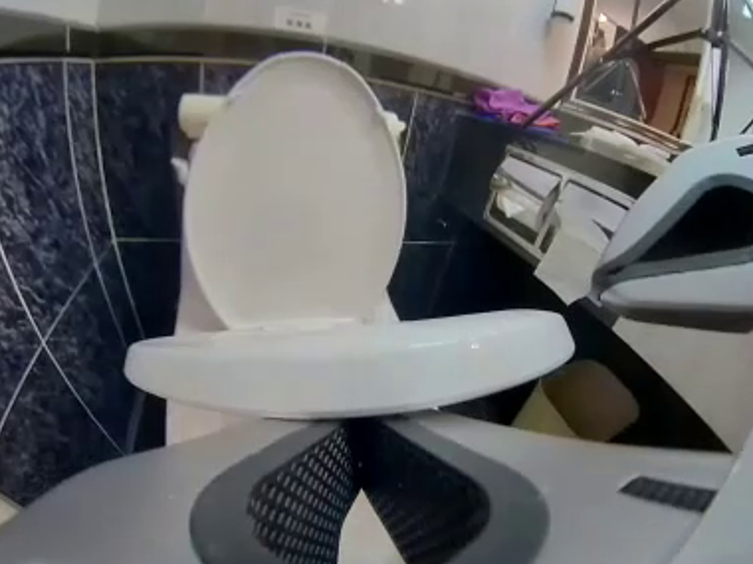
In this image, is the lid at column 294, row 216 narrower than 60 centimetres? yes
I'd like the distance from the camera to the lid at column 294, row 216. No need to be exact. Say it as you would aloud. forty-six centimetres
